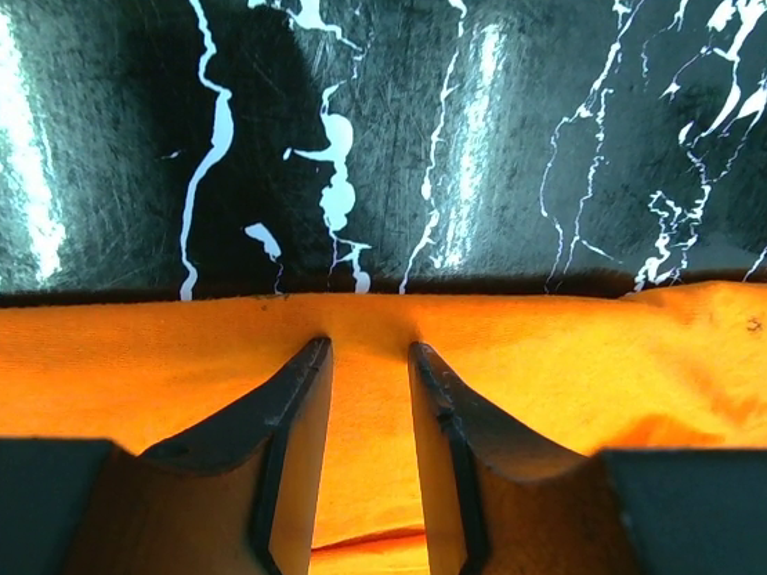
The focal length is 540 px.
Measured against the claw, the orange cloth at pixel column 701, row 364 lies right.
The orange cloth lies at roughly 20 cm from the camera.
